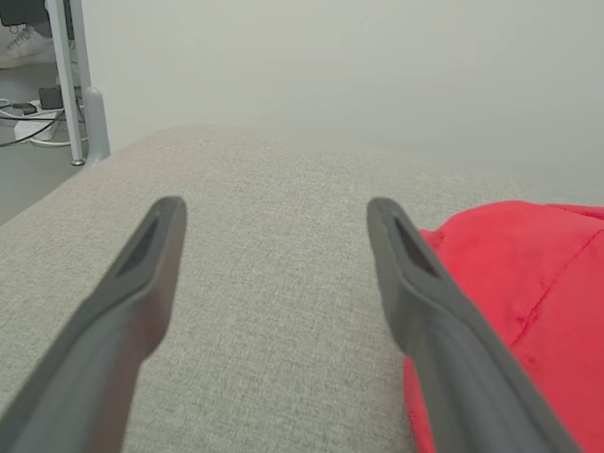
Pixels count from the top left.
estimated 3D distance, the spot at (x=566, y=402) to the spot at (x=14, y=158): 150 cm
the spot at (x=14, y=158) distance from viewpoint: 133 cm
range delta the spot at (x=566, y=402) minus the spot at (x=66, y=385): 11 cm
farther one between the spot at (x=314, y=123) and the spot at (x=25, y=246): the spot at (x=314, y=123)
